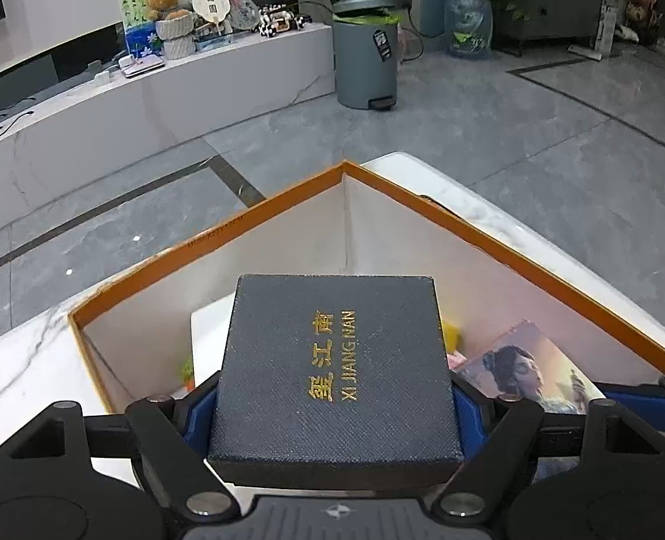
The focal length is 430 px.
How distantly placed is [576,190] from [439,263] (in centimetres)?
103.1

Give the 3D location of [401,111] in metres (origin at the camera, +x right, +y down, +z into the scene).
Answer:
(0.244, -0.565, 1.462)

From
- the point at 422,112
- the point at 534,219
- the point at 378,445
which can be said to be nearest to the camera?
the point at 378,445

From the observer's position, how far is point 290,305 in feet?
0.453

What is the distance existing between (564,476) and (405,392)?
59mm

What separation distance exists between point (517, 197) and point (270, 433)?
1092 mm

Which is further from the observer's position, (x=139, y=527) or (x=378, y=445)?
(x=378, y=445)

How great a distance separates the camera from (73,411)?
8.3cm

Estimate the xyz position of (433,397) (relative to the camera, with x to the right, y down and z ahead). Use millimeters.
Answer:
(28, 35, 115)

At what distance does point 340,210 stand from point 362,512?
9.04 inches

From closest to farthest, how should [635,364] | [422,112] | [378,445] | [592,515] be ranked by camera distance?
[592,515] → [378,445] → [635,364] → [422,112]

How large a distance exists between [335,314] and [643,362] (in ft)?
0.523

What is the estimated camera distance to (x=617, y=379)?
18.3 centimetres

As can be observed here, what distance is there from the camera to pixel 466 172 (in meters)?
1.160

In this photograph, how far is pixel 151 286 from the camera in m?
0.220

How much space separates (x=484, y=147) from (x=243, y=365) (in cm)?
129.0

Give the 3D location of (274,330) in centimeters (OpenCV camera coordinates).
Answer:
(-1.8, 1.9, 13.1)

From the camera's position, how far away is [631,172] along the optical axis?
1114 millimetres

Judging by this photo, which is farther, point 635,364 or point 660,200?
point 660,200

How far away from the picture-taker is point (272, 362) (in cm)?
12.4

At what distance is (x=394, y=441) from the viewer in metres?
0.106

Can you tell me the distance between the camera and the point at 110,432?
0.275ft

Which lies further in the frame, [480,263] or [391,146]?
[391,146]
